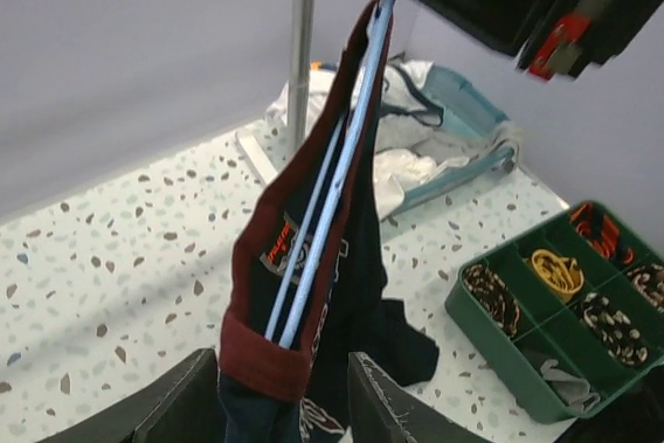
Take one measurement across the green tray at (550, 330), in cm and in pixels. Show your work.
Actual span ≈ 23.8 cm
Edges: (518, 236), (634, 384)
Span in the image = sqrt((634 - 518)^2 + (384 - 236)^2) = 188 px
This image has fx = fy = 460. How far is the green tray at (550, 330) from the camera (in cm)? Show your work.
Distance from the camera = focal length * actual span / span in the image = 460 * 23.8 / 188 = 58.2 cm
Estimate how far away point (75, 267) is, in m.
0.655
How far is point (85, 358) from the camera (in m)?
0.591
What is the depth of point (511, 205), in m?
0.798
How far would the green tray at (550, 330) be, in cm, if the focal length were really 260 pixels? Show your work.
Distance from the camera = focal length * actual span / span in the image = 260 * 23.8 / 188 = 32.9 cm
